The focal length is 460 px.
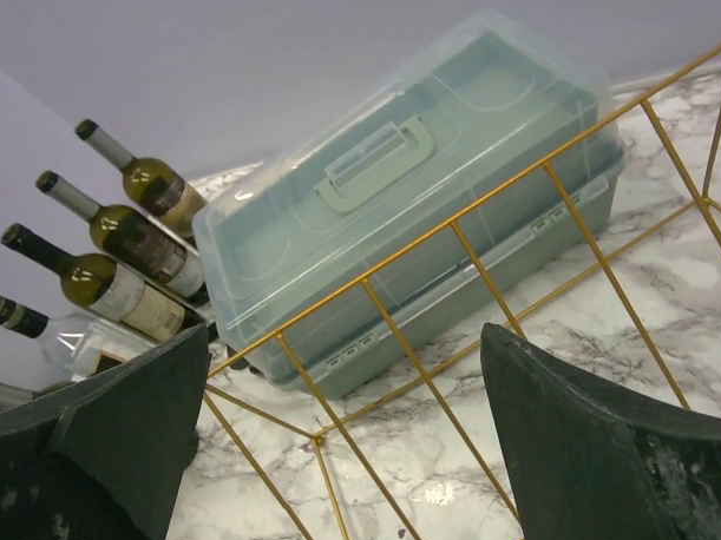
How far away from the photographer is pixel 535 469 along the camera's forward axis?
0.327 ft

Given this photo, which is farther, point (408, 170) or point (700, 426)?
point (408, 170)

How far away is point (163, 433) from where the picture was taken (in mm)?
115

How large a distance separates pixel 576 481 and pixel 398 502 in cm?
44.4

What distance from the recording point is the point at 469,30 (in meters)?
0.473

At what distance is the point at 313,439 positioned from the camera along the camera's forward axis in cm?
54.2

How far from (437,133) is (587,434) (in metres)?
0.372

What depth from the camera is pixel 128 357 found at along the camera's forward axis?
579 millimetres

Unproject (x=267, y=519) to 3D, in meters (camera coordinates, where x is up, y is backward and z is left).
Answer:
(-0.287, -0.525, 0.107)

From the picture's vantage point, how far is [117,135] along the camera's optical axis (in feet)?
2.982

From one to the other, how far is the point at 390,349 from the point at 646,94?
1.055 feet

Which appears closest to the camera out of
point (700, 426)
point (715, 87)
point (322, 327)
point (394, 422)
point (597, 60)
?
point (700, 426)

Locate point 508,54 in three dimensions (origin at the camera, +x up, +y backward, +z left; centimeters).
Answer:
(20.0, -42.9, -13.7)

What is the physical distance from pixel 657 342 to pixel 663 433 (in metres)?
0.460

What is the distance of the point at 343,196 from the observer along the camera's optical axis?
426mm

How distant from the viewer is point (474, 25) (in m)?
0.472

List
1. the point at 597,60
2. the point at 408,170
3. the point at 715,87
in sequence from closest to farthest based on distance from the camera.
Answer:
the point at 408,170 → the point at 715,87 → the point at 597,60

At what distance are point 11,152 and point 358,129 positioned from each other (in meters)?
0.687

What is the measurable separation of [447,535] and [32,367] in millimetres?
738

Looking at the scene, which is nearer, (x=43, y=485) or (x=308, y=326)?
(x=43, y=485)

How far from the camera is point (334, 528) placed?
1.600 feet

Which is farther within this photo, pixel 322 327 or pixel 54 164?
pixel 54 164

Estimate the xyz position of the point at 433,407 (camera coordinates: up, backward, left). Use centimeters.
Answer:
(-15.2, -50.9, -8.1)
